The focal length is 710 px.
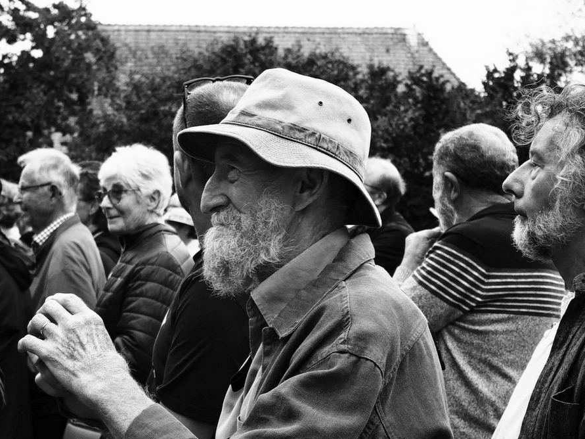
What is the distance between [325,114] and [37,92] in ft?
40.5

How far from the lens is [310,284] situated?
1791mm

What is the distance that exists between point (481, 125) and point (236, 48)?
849 cm

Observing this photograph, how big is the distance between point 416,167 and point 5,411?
21.6ft

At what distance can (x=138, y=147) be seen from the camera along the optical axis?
4.96 m

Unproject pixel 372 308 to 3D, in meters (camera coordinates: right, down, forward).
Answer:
(0.18, 0.20, 1.64)

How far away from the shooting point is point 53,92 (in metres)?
13.7

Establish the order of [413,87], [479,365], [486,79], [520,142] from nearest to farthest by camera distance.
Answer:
[520,142] → [479,365] → [486,79] → [413,87]

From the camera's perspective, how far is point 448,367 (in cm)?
322

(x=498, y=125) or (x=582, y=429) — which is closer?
(x=582, y=429)

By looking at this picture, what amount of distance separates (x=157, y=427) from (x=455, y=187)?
244 cm

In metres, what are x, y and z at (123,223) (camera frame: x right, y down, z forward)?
(-1.02, 0.02, 4.32)

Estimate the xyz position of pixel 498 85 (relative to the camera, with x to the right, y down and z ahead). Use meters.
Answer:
(2.07, -1.35, 7.22)

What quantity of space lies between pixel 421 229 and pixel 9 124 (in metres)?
8.75

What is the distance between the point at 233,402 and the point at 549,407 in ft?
2.68

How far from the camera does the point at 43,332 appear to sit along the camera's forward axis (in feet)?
5.92

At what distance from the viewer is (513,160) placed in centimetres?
355

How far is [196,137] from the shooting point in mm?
2210

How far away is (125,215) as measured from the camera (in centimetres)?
432

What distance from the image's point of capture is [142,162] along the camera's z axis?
4645 millimetres

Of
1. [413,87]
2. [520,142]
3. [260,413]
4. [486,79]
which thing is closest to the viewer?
[260,413]

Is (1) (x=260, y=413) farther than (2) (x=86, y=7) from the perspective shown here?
No

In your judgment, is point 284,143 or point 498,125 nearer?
point 284,143
